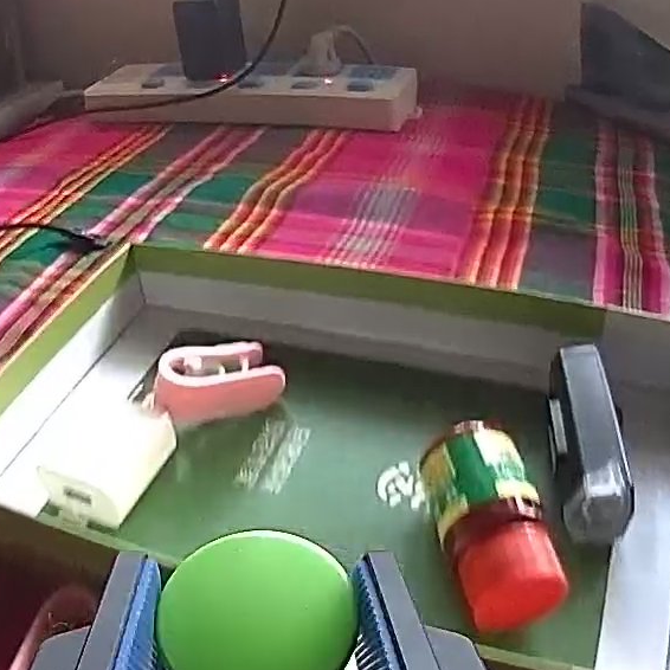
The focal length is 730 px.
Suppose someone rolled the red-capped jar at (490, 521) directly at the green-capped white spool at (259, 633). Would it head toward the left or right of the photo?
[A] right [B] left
[B]
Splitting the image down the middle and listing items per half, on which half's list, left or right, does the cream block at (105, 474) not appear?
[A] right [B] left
[A]
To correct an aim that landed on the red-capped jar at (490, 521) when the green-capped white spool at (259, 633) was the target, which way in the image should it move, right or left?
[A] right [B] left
[B]
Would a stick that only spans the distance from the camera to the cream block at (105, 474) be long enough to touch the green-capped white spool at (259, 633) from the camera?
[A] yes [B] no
[A]
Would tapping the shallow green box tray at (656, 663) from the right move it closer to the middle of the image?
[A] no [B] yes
[B]
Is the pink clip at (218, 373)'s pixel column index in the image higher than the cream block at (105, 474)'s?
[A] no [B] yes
[B]
